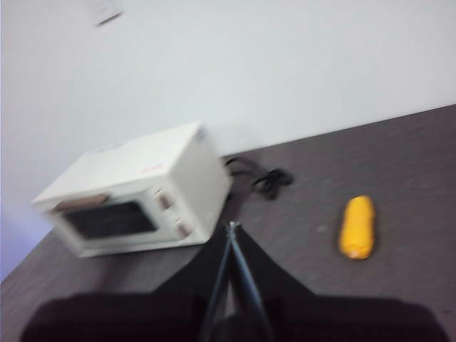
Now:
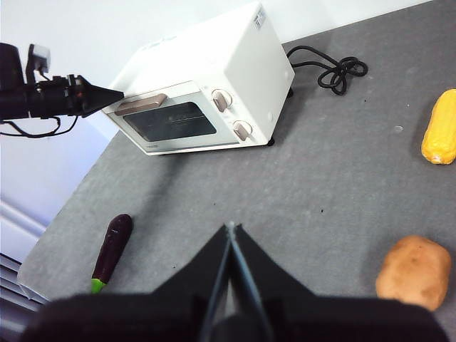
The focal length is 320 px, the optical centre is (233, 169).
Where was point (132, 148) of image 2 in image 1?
[62, 250]
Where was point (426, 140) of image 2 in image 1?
[343, 238]
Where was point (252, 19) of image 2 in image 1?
[194, 135]
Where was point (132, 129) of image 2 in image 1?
[71, 226]
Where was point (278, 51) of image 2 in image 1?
[216, 162]
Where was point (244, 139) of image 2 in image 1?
[184, 237]
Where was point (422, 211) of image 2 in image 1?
hidden
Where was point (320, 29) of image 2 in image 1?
[253, 146]
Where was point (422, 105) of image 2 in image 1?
[338, 209]
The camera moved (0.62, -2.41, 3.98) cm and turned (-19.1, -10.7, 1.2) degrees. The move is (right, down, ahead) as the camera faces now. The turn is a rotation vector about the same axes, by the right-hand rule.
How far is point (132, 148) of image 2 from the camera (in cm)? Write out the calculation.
Match in image 1: (62, 250)
Lens distortion: small
With the camera's turn undone = (62, 250) rotated by (19.1, 10.7, -1.2) degrees = (137, 142)
Shift in y = 142 - 148 = -6 px, too small to triangulate
Depth ≈ 94.2 cm
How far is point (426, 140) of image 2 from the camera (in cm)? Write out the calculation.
Match in image 1: (343, 238)
Lens distortion: small
With the camera's turn undone = (343, 238) rotated by (19.1, 10.7, -1.2) degrees = (414, 128)
Shift in x = 414 - 426 = -12 px
Pixels from centre = 414 - 233 = 181 px
Depth = (focal length * move right - pixels from centre * move ahead) / shift = (320 * 0.62 - 181 * 3.98) / (-12) = (198.4 - 720.38) / (-12) = -521.98 / (-12) = 43.5 cm
